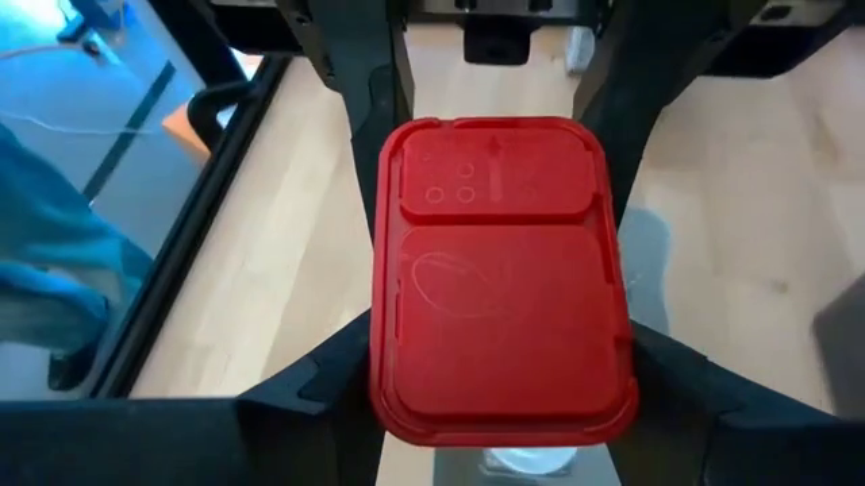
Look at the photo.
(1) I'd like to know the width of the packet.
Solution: 4.5cm.
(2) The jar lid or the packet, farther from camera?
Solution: The jar lid.
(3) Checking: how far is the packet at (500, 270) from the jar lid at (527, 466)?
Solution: 24.5cm.
